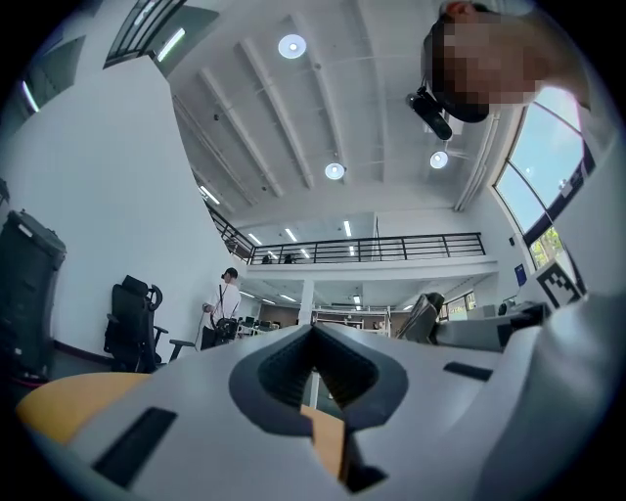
By my estimate, pixel <313, 306> is 4.04m from the camera.
Out of pixel <356, 181> and pixel <222, 130>, closest to the camera is pixel <222, 130>.
The distance from the camera to pixel <370, 290> is 4.60m.
Between pixel <293, 160> and pixel <279, 188>, the one more in the foreground is pixel <293, 160>.
The estimated depth of pixel <206, 169> from the camera is 4.94m.
The distance from pixel <370, 290> to pixel <313, 306> is 1.98m.
